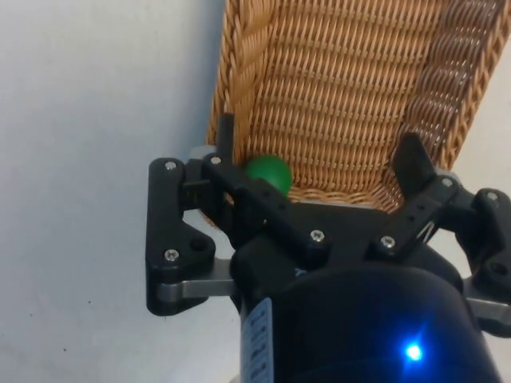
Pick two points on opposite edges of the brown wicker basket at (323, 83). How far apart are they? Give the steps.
Physical size ≈ 19.1 cm
Edges: (212, 105), (477, 105)
Apparent size = 477 - 212 = 265 px
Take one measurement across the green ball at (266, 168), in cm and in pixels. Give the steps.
Physical size ≈ 4.0 cm
Edges: (250, 160), (291, 181)
Apparent size = √((291 - 250)² + (181 - 160)²) = 46 px
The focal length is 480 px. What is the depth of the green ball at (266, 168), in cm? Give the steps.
Depth = focal length × physical size / apparent size = 480 × 4.0 / 46 = 41.7 cm
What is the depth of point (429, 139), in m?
0.384
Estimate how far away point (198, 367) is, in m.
0.591
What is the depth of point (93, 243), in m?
0.495
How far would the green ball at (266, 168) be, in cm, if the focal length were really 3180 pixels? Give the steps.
Depth = focal length × physical size / apparent size = 3180 × 4.0 / 46 = 276.5 cm
